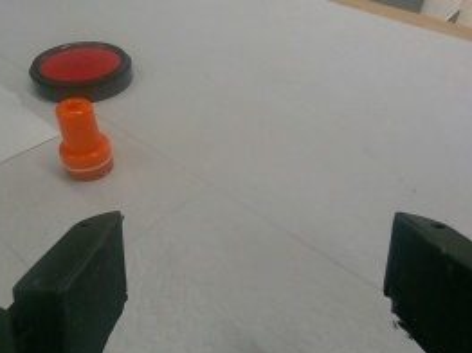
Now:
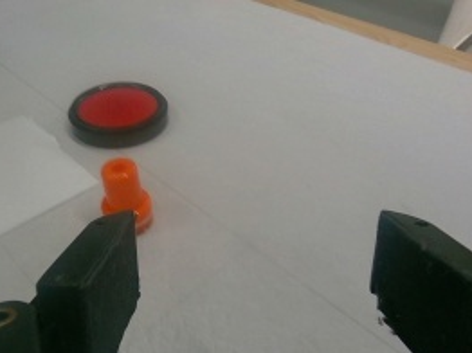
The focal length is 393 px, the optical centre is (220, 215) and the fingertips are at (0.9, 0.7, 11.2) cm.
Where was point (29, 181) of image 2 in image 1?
out of view
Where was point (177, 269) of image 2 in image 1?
[136, 207]
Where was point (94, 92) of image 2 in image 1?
[56, 51]
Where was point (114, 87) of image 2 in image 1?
[76, 46]
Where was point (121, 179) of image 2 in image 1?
[75, 117]
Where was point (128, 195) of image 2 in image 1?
[85, 136]
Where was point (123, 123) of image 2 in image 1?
[84, 77]
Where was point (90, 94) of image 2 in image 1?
[52, 53]
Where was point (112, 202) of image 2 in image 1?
[68, 144]
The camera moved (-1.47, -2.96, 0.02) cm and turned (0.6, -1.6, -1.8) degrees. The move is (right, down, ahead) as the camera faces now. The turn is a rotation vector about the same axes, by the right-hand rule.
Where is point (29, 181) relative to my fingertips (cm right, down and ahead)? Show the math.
Same point in image 1: out of view, so can't triangulate
Depth ≈ 23.9 cm
Right of the camera = (x − centre x) × depth ÷ focal length = (29 − 220) × 23.9 ÷ 393 = -11.6 cm
Down from the camera = (y − centre y) × depth ÷ focal length = (181 − 215) × 23.9 ÷ 393 = -2.1 cm
Offset = (right, down, depth) − fingertips = (-11.6, -2.1, 23.9) − (0.9, 0.7, 11.2) = (-12.5, -2.8, 12.7) cm
Is that point where the fingertips would close? no
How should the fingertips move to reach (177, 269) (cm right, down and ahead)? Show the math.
Same point in image 1: (136, 207)
Lens distortion: small
With the camera's turn undone = (136, 207) rotated by (-0.6, 1.6, 1.8) degrees = (148, 209)
Disparity in y = 209 − 269 = -60 px
Pixels from centre = 209 − 215 = -6 px
Depth = (focal length × move down − pixels from centre × move ahead) ÷ disparity = (393 × (-2.96) − (-6) × 0.02) ÷ (-60) = (-1163.28 − (-0.12)) ÷ (-60) = -1163.16 ÷ (-60) = 19.4 cm
Right of the camera = (x − centre x) × depth ÷ focal length = (177 − 220) × 19.4 ÷ 393 = -2.1 cm
Down from the camera = (y − centre y) × depth ÷ focal length = (269 − 215) × 19.4 ÷ 393 = 2.7 cm
Offset = (right, down, depth) − fingertips = (-2.1, 2.7, 19.4) − (0.9, 0.7, 11.2) = (-3.0, 2.0, 8.2) cm
Is that point where the fingertips would close? no
